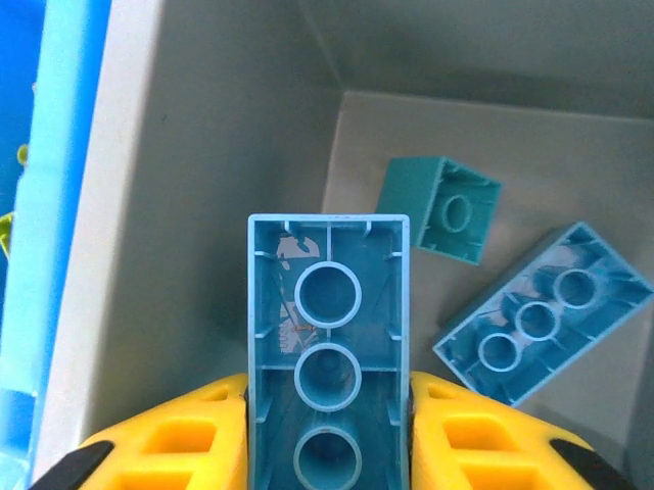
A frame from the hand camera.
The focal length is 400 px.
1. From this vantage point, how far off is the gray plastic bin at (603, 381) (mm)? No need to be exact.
145mm
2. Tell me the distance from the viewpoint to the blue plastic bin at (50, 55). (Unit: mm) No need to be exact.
75mm
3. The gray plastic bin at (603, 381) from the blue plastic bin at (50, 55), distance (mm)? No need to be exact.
189mm
